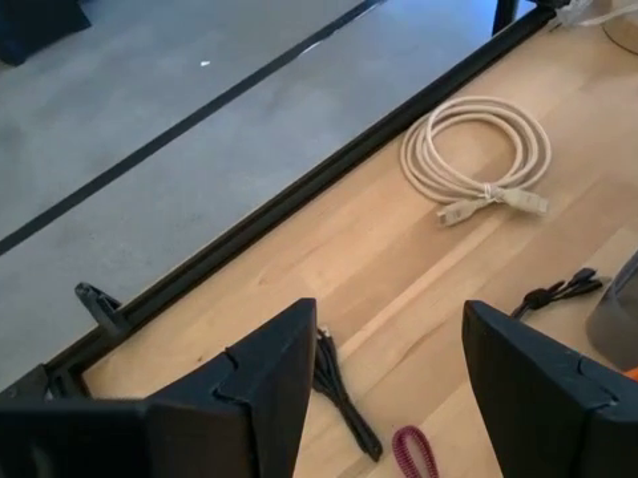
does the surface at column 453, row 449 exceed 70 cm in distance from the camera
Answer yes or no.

No

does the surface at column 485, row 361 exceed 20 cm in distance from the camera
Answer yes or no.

No

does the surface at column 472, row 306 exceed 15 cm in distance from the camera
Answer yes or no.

No

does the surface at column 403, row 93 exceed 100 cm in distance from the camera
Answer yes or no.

Yes

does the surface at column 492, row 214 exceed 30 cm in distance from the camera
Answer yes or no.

Yes

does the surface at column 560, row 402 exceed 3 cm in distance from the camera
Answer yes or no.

Yes

